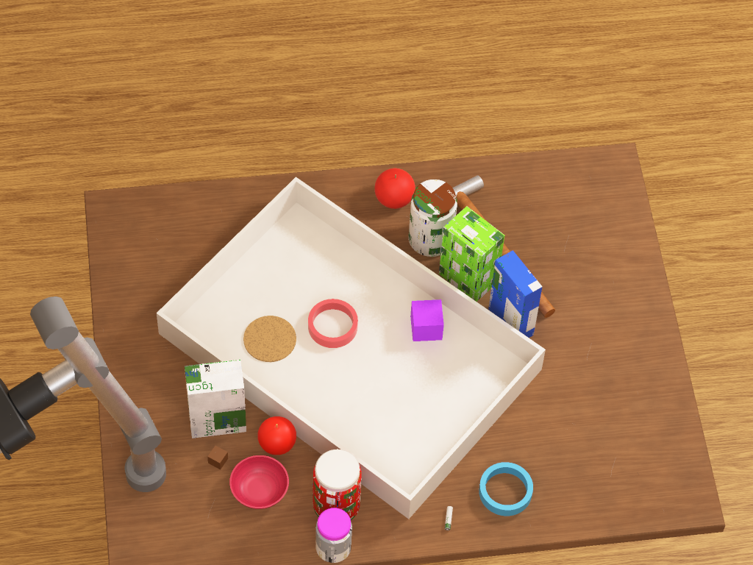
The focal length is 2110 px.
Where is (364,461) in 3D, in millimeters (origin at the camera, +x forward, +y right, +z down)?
(3823, -22, 325)

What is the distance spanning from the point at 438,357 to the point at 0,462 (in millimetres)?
1178

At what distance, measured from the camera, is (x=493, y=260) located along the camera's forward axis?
12.919 ft

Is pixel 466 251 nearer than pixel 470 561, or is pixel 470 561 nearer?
pixel 466 251

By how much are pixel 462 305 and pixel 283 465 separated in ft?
1.51

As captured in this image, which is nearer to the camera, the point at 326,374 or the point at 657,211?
the point at 326,374

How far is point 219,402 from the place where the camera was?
374.3 cm

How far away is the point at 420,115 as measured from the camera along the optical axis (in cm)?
513.8

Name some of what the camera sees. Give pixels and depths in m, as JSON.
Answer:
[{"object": "cube", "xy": [218, 457], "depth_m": 3.793}]

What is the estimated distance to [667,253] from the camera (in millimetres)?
4947

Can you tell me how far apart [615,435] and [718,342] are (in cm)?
102.2

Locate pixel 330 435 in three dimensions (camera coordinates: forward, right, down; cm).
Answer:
(385.0, -8.4, 27.9)

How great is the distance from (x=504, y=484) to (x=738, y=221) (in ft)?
4.72

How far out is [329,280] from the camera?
4.03m

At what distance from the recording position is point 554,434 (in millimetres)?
3867

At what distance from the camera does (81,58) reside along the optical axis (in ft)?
17.06

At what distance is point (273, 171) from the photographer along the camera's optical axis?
16.528ft

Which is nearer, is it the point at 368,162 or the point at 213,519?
the point at 213,519
